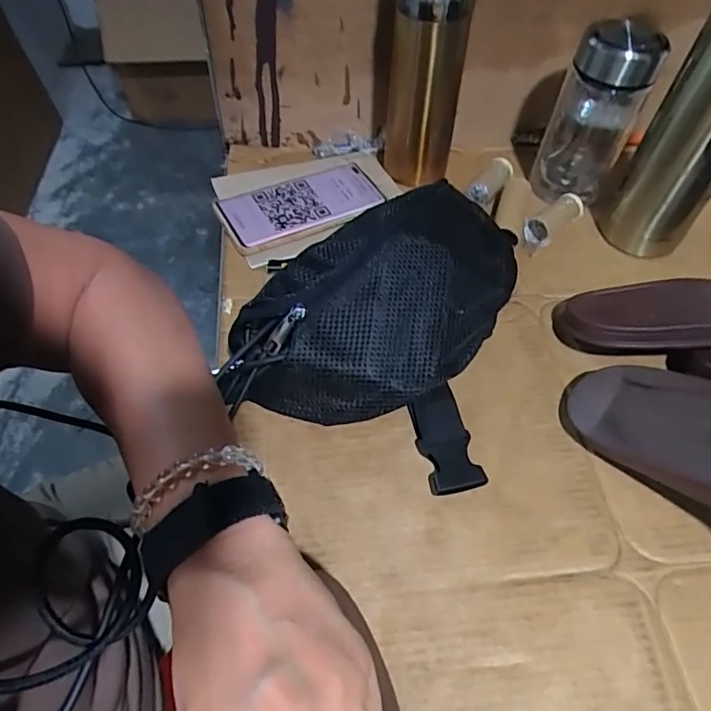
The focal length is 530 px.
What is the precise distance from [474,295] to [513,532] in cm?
17.6

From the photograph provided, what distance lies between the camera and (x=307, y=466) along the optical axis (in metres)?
0.376

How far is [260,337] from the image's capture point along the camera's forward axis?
387 millimetres

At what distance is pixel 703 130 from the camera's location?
1.440ft

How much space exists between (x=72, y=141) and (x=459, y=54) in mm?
2018

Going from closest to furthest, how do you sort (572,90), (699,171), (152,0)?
(699,171) → (572,90) → (152,0)

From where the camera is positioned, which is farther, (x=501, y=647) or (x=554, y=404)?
(x=554, y=404)

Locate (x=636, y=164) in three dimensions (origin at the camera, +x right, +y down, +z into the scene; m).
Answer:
(0.269, -0.183, 0.505)

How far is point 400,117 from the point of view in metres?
0.604

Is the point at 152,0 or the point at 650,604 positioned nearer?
the point at 650,604

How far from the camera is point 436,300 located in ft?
1.297

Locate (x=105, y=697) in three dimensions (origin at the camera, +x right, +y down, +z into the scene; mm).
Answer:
(-163, 223, 344)

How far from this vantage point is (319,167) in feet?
1.909

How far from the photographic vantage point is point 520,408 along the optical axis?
41.1 centimetres

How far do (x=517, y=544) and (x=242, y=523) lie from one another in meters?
0.208

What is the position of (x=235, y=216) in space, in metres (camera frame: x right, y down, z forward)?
(-0.117, -0.136, 0.514)

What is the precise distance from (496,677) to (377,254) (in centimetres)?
28.3

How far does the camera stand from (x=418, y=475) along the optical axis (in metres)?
0.377

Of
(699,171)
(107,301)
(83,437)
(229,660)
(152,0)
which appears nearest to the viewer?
(229,660)

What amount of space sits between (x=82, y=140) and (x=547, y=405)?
2164 millimetres

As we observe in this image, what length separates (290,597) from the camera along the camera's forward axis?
20.3 cm

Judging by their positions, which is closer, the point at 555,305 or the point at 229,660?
the point at 229,660

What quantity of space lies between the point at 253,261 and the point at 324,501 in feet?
0.796
